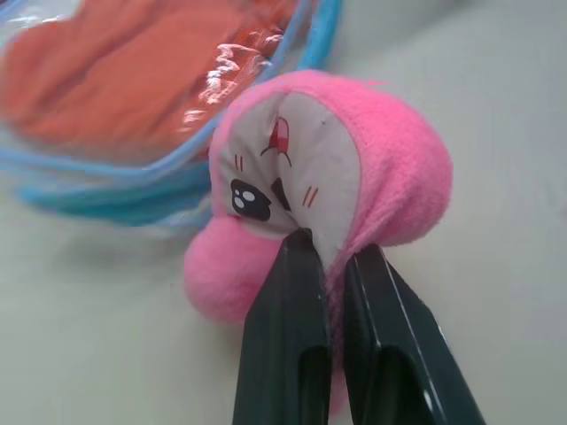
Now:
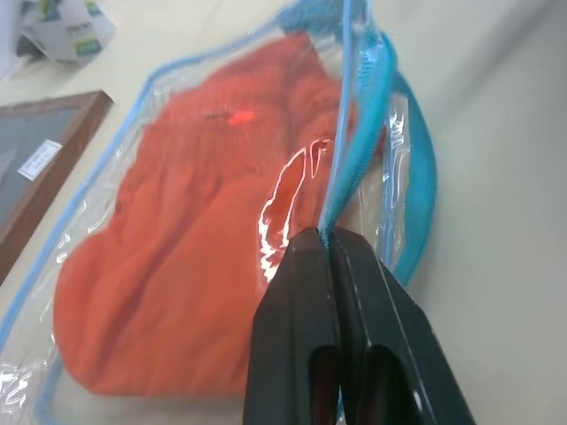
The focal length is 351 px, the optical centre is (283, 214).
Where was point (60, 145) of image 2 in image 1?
out of view
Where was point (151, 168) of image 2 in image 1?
out of view
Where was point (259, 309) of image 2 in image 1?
on the gripper
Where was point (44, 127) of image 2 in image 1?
out of view
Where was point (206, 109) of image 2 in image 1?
out of view
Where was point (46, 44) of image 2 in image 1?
out of view
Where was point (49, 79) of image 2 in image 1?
out of view
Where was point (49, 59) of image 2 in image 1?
out of view
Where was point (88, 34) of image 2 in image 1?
out of view
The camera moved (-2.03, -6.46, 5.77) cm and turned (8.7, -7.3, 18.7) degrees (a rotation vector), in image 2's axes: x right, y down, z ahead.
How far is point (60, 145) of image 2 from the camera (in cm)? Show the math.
In image 1: out of view, so can't triangulate
Depth by eye ~ 28.4 cm
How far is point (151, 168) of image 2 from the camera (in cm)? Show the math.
In image 1: out of view, so can't triangulate
Depth by eye ~ 18.6 cm
